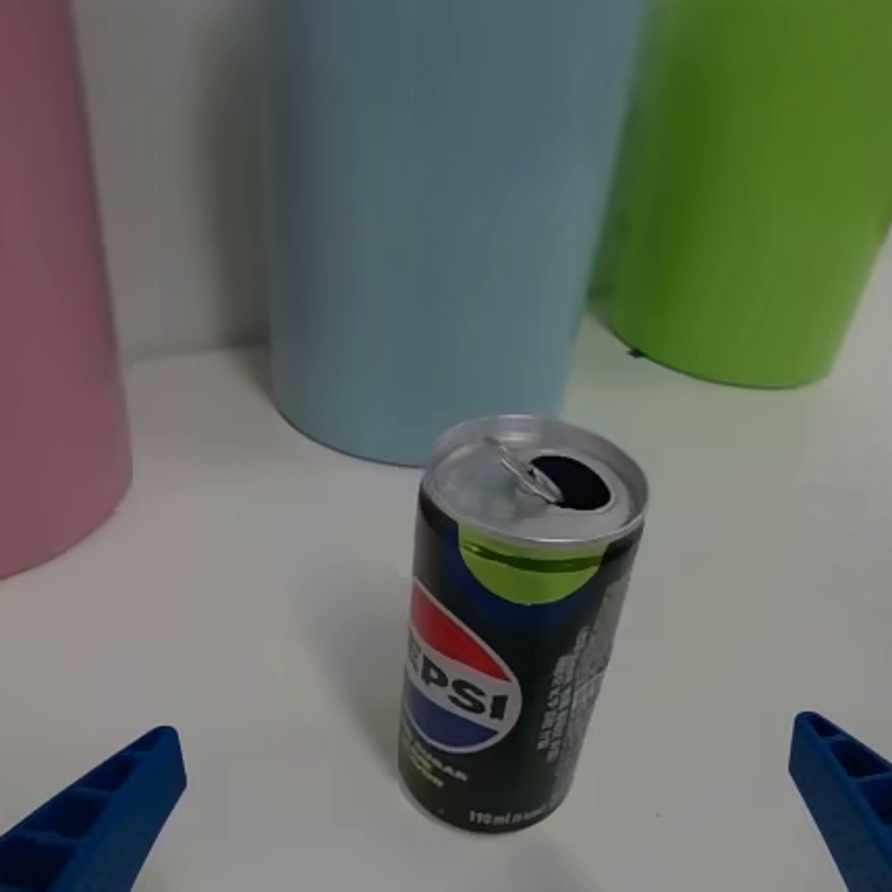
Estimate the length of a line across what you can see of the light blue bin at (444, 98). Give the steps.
Physical span ≈ 13.9 cm
Edge pixels: (267, 131), (606, 193)
Span in the image = √((606 − 267)² + (193 − 131)²) = 345 px
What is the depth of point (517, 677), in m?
0.187
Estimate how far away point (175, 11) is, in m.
0.355
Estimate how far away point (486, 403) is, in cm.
36.1
